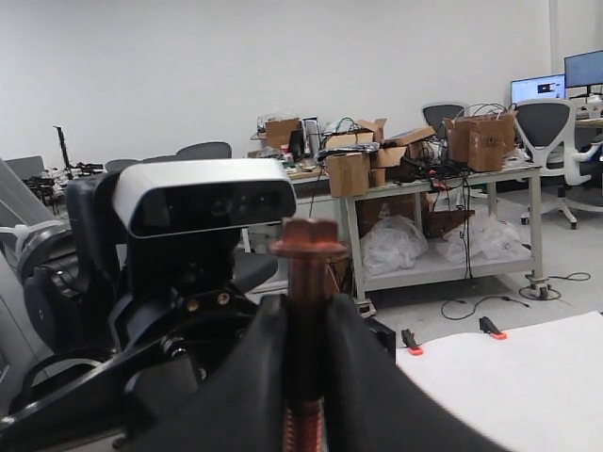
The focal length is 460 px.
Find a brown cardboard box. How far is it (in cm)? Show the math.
Location: (346, 169)
Endpoints: (346, 153), (351, 196)
Size in pixels = √((351 − 346)² + (196 − 153)²) = 43 px
Actual size ≈ 20.4 cm
Depth = focal length × actual size ÷ size in pixels = 460 × 20.4 ÷ 43 = 218.2 cm
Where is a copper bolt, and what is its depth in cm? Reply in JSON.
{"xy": [308, 242], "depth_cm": 10.6}
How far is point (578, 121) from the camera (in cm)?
316.0
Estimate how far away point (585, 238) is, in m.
2.81
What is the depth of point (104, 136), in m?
3.62
